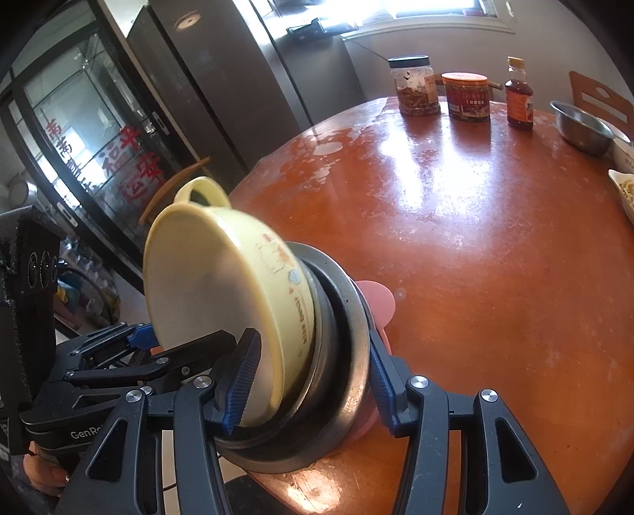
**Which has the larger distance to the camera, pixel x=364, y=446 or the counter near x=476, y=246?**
the counter near x=476, y=246

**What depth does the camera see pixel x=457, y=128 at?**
34.3 cm

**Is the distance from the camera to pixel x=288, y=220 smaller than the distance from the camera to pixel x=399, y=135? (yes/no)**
yes

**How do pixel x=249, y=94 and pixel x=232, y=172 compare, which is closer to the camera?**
pixel x=249, y=94

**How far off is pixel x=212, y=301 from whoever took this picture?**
14.7 cm

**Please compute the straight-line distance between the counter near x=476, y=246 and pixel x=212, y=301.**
23.2 cm

